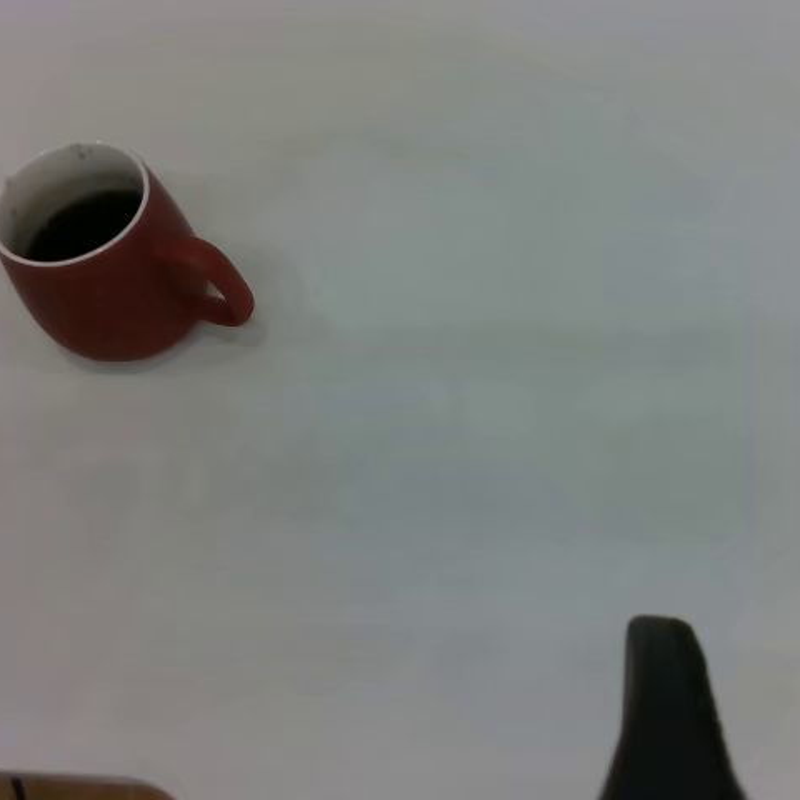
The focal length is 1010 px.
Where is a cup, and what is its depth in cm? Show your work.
Location: (105, 282)
Edge pixels: (39, 326), (178, 206)
Size in pixels = sqrt((178 - 39)^2 + (326 - 206)^2) = 184 px
Physical size: about 9.8 cm
Depth = focal length * physical size / size in pixels = 1010 * 9.8 / 184 = 53.8 cm
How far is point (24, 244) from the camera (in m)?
0.53
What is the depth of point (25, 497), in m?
0.53
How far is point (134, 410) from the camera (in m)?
0.56
